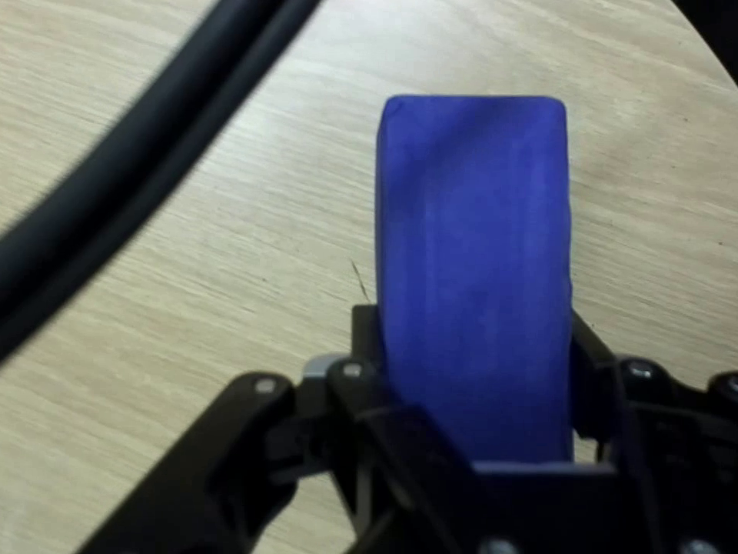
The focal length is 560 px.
nearer item, the round wooden table seen at (228, 322) vs the purple duster seen at (475, 268) = purple duster
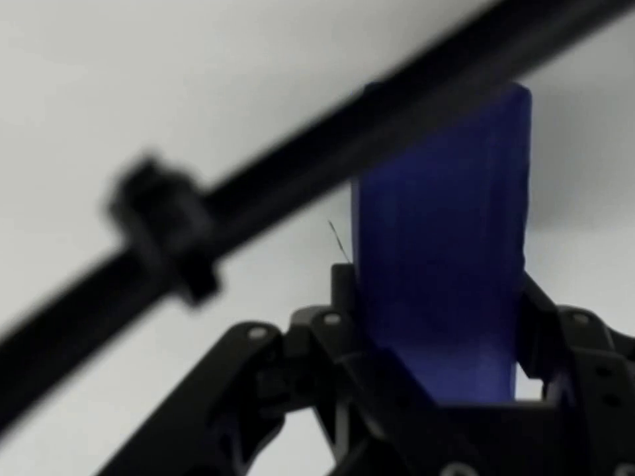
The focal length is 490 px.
nearer item, the spot at (591, 422) vs the purple duster seen at (444, 224) = spot at (591, 422)
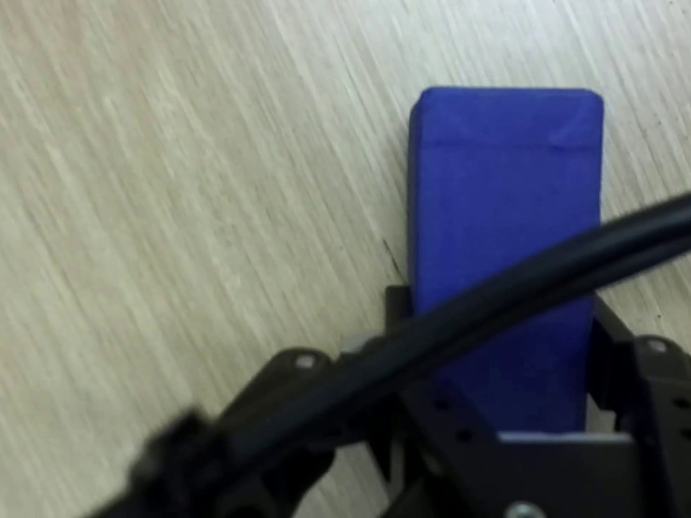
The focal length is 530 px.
nearer item, the bluish-purple rectangular duster seen at (508, 180) vs the spot at (363, 127) = bluish-purple rectangular duster seen at (508, 180)
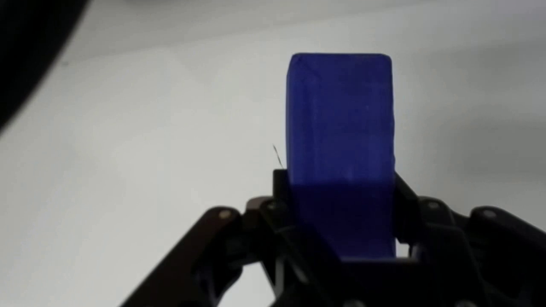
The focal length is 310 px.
nearer item, the spot at (455, 141) vs the spot at (318, 41) = spot at (455, 141)
